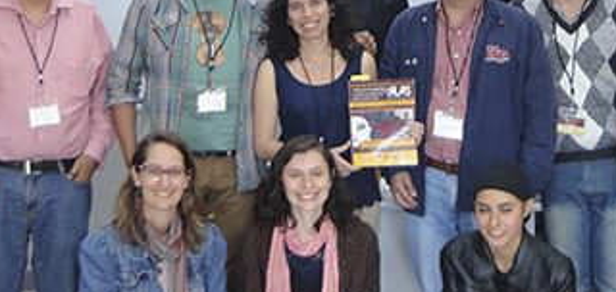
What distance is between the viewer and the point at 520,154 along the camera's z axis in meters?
3.22

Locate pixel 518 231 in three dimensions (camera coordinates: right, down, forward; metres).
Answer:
(0.65, 0.27, 3.01)

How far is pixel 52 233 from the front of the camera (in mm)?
3216

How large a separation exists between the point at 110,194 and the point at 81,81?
217cm

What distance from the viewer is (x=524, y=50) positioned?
10.4ft

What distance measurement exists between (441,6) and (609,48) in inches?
23.0

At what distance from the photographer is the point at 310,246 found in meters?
2.91

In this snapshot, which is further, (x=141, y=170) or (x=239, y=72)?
(x=239, y=72)

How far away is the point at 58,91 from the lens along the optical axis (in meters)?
3.19

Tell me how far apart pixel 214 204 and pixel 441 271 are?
0.80m

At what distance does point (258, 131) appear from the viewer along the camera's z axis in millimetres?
3186

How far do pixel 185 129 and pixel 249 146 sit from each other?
228mm

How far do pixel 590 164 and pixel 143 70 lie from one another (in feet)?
5.22

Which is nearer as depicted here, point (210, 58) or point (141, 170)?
point (141, 170)

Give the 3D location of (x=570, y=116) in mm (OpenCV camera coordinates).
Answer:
(900, -102, 3334)

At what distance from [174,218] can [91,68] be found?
0.77 m

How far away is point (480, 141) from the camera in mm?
3148

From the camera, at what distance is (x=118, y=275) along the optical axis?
9.07 ft

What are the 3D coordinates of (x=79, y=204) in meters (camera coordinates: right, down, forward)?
(-0.80, 0.21, 3.26)

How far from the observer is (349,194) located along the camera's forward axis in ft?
9.79

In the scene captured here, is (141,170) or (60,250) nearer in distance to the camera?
(141,170)
